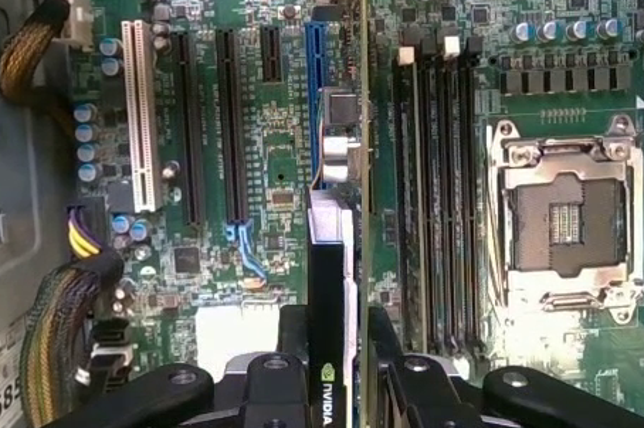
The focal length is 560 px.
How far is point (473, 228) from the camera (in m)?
0.264
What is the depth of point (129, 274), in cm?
26.8
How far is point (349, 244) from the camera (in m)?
0.142
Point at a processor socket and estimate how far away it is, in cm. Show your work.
Location: (566, 196)
Opposite edges: (565, 138), (569, 308)
Size in the image = √((569 - 565)² + (308 - 138)²) = 170 px
True size ≈ 8.2 cm
Depth = focal length · true size / size in the image = 560 · 8.2 / 170 = 27.0 cm
